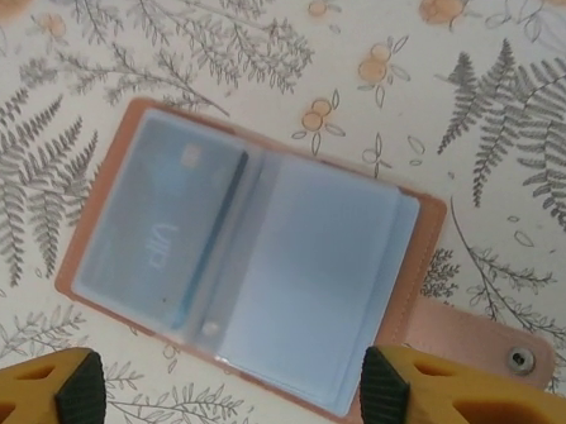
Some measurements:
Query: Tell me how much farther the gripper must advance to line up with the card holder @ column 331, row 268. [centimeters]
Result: Estimated 10.8 cm.
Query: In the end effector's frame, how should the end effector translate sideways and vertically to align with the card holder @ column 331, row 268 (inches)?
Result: It's 1.7 in to the right and 2.1 in down in the gripper's frame.
